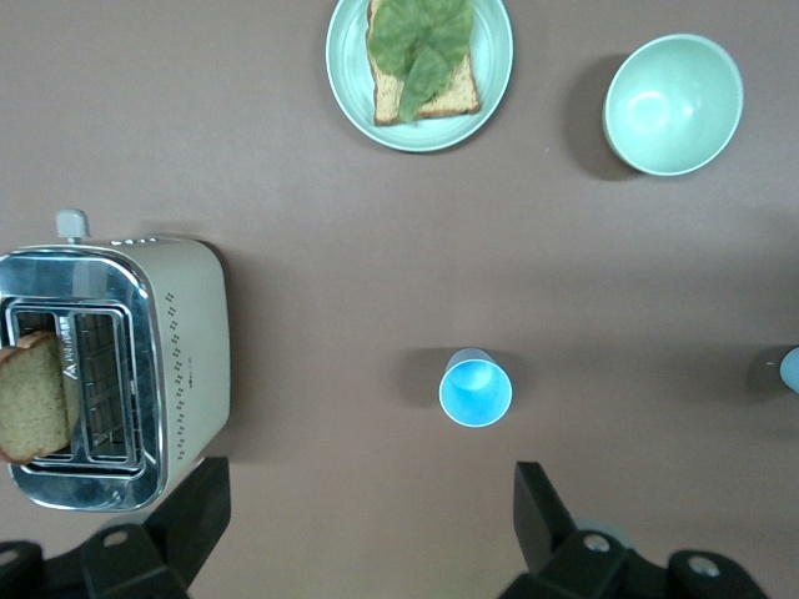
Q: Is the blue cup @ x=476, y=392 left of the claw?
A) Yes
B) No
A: B
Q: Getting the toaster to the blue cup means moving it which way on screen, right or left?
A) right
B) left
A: A
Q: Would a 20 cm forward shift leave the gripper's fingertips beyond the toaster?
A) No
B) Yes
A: A
